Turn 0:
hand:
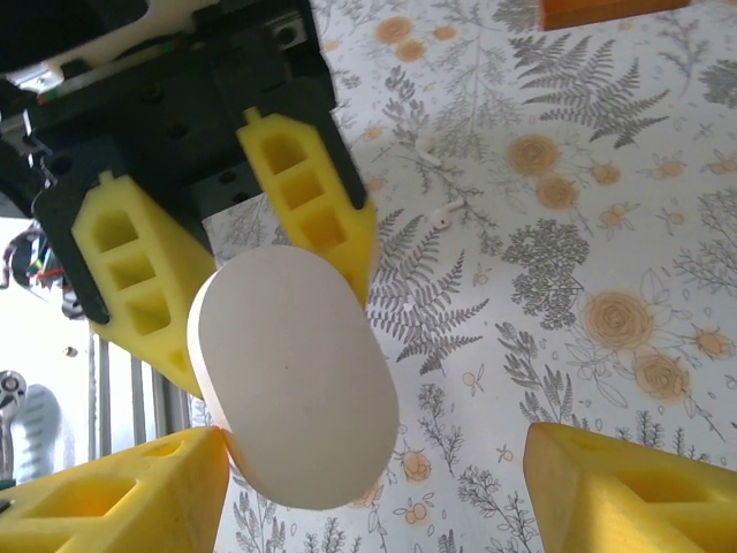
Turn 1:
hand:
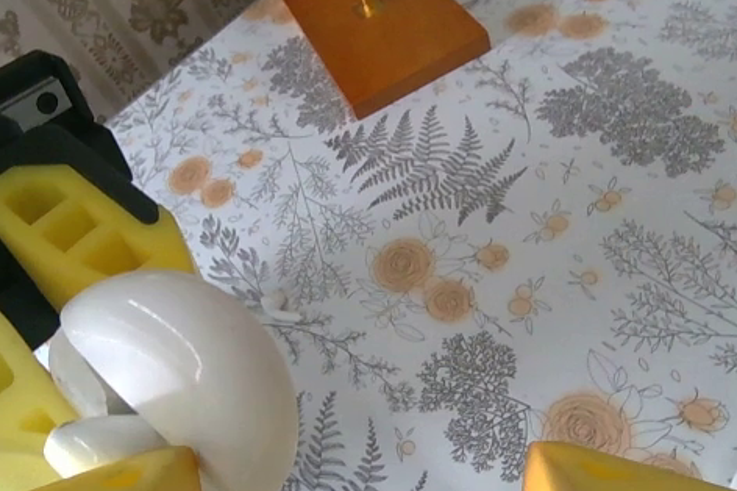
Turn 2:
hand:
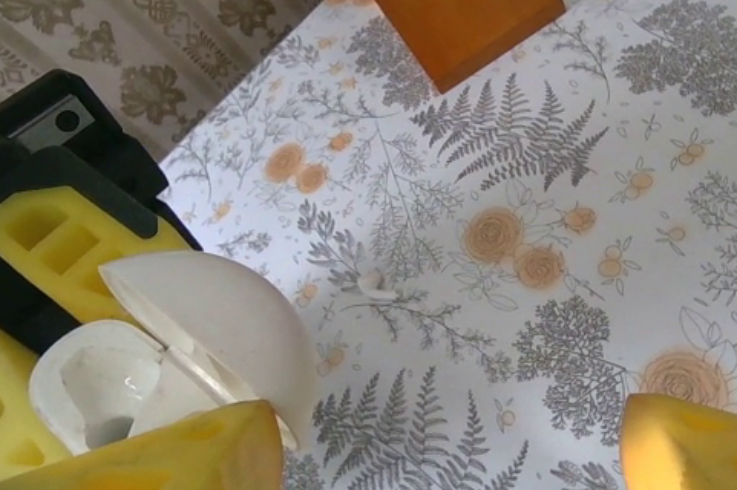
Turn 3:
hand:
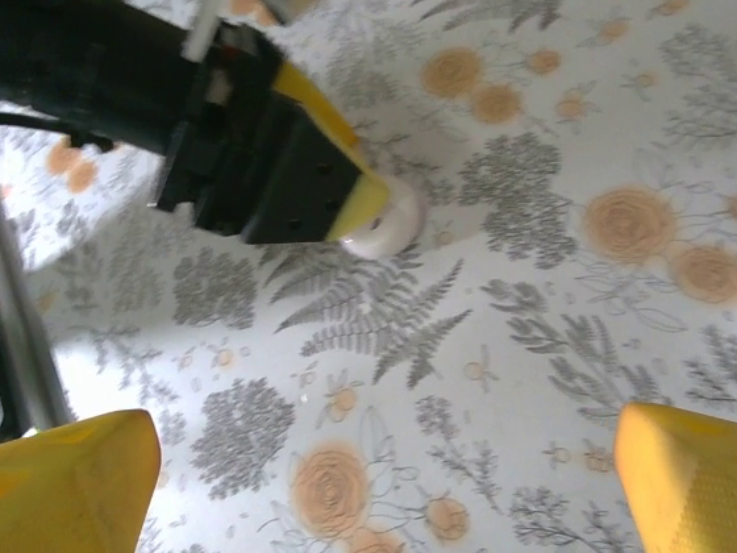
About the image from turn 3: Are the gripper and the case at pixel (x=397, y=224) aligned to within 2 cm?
nope
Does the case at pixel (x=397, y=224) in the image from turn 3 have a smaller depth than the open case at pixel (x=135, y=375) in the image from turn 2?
nope
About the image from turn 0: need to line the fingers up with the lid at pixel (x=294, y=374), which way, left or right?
left
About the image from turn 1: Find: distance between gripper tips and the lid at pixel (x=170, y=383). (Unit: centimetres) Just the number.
3.2
